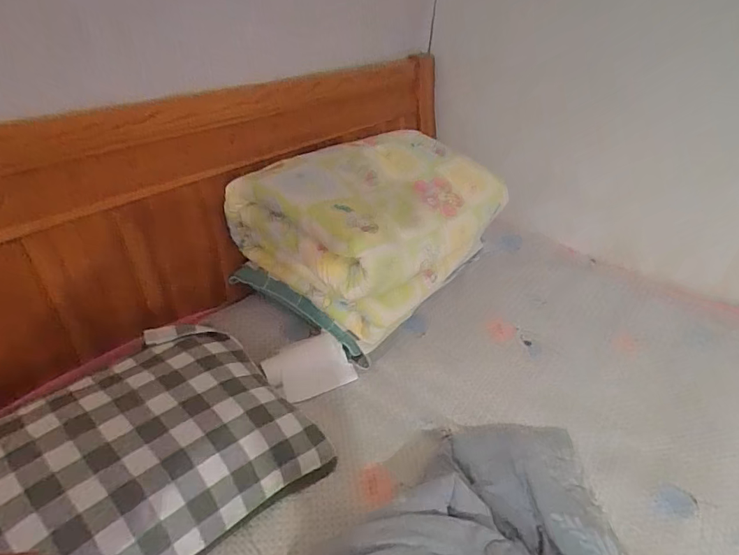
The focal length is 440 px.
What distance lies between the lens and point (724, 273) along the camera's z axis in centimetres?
167.9

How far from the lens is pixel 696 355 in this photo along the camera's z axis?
1.16m

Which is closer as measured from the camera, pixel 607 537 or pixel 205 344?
pixel 607 537

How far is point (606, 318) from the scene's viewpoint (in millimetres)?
1249

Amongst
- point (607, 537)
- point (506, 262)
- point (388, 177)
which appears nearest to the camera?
point (607, 537)

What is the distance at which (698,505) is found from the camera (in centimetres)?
81.1

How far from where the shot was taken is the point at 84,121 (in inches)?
33.54

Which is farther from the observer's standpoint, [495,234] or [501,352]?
[495,234]

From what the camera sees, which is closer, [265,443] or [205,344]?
[265,443]

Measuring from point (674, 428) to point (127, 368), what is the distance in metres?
1.17

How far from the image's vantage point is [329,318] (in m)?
1.05

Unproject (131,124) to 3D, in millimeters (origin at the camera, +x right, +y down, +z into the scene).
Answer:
(-479, -311, 914)

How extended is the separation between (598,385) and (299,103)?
1.10 meters

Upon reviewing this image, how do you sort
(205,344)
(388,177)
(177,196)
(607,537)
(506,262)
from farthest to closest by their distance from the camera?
(506,262), (388,177), (177,196), (205,344), (607,537)

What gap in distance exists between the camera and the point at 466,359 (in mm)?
1083

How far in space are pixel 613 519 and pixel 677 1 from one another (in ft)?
4.60

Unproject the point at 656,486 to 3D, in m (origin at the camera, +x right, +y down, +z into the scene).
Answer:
(0.564, 0.410, 0.844)

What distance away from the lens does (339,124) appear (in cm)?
138.2

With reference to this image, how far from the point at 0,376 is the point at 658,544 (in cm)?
124.6

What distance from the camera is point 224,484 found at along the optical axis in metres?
0.73

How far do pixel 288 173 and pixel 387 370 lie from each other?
522 millimetres

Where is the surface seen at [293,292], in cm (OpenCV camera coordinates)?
(-18.8, 3.6, 110.8)

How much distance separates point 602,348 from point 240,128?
1123 millimetres
